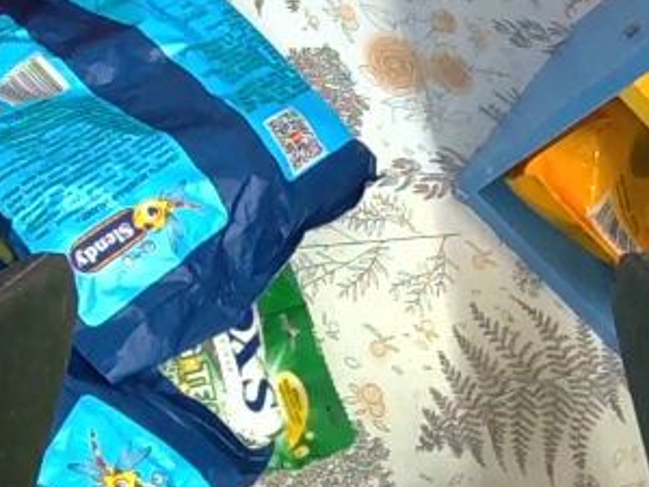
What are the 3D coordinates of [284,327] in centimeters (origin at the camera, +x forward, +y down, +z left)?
(44.0, 3.8, 1.8)

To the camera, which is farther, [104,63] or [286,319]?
[286,319]

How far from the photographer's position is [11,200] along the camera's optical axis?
0.36 m

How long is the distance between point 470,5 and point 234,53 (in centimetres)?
21.2

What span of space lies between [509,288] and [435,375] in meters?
0.08

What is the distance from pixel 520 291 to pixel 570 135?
100 millimetres

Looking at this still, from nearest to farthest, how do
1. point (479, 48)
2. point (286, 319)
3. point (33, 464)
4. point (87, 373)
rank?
point (33, 464)
point (87, 373)
point (286, 319)
point (479, 48)

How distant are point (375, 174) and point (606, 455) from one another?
205 mm

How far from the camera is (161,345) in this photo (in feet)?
1.23

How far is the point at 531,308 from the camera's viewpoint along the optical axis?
1.747 feet

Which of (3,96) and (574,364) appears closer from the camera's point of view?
(3,96)

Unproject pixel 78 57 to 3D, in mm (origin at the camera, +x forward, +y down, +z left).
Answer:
(414, -84, 110)

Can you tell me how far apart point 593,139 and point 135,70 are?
0.24 metres

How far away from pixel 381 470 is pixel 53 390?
0.33 m

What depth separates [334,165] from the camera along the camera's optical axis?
0.45 metres

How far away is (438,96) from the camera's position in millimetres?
557

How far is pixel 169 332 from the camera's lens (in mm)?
377

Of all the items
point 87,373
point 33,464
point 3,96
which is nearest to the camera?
point 33,464

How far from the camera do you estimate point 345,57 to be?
0.54 m

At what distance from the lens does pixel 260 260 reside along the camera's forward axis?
41.8 cm

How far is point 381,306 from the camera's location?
48.8cm

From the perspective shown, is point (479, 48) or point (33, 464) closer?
point (33, 464)

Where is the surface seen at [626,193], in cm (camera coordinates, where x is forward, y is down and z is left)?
(49.9, -2.7, -16.4)
